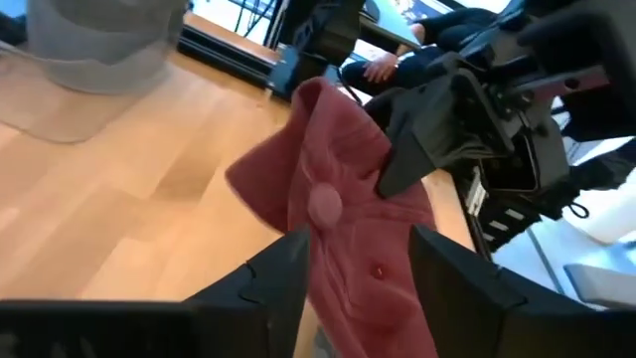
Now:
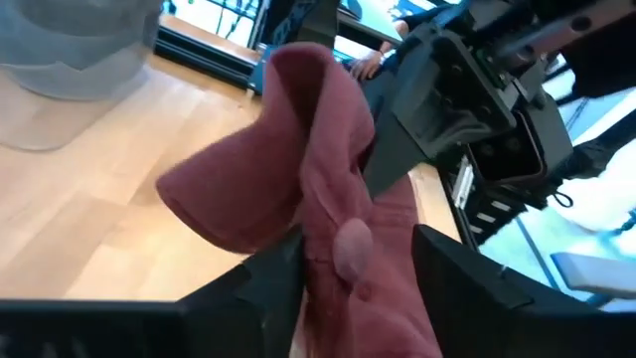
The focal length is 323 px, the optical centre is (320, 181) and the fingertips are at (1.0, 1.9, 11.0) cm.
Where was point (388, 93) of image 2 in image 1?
[412, 112]
